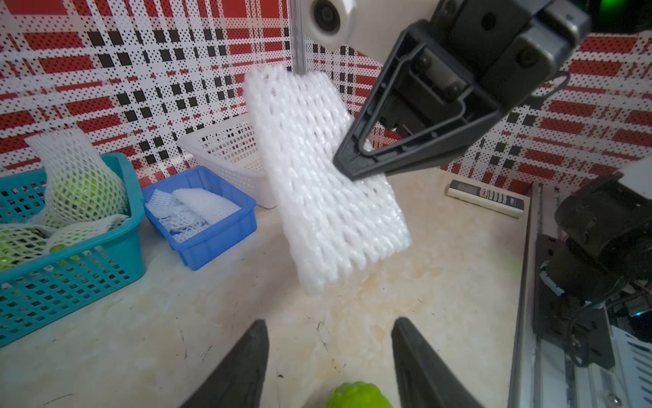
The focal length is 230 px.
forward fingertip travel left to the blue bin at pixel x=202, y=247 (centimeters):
21.7
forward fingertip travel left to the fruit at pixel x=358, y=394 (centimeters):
3.9
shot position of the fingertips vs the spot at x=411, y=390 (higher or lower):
higher
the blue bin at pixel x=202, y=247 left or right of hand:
left
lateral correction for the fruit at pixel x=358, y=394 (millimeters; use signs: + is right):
24
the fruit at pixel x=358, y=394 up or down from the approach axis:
down
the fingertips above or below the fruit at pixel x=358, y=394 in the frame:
above
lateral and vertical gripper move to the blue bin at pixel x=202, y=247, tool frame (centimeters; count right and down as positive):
-19.2, 12.6
